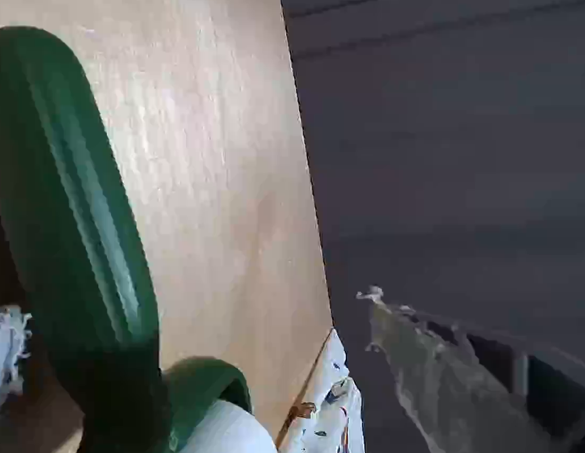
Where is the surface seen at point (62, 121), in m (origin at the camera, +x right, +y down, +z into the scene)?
(-0.049, -0.022, 0.104)

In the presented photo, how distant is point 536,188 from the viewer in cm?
105.9

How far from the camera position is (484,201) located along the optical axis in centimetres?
108.5

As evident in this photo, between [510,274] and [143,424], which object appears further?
[510,274]

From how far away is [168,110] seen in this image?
0.215m

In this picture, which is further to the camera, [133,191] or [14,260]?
[133,191]

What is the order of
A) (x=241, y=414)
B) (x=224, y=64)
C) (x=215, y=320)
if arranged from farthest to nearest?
(x=224, y=64) → (x=215, y=320) → (x=241, y=414)

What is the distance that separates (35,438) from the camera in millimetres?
123

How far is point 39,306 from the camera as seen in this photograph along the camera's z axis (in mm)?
107

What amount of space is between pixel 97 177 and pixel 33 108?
21 mm

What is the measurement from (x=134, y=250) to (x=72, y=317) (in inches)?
0.80

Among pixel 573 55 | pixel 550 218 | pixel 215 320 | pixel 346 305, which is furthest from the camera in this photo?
pixel 346 305

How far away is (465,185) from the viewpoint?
1.084m

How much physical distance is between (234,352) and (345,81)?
0.888m

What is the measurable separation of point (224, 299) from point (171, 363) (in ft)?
0.207

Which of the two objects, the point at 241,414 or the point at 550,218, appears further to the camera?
the point at 550,218

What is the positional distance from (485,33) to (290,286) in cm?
82.9

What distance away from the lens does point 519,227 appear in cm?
108.7

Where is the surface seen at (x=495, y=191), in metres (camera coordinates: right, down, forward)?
(0.416, -0.068, 1.074)

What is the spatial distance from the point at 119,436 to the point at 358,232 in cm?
105.5

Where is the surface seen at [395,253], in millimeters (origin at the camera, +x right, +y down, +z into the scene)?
(227, 62, 1151)

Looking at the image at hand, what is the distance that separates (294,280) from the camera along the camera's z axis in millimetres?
398

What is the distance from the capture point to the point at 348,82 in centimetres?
106.3
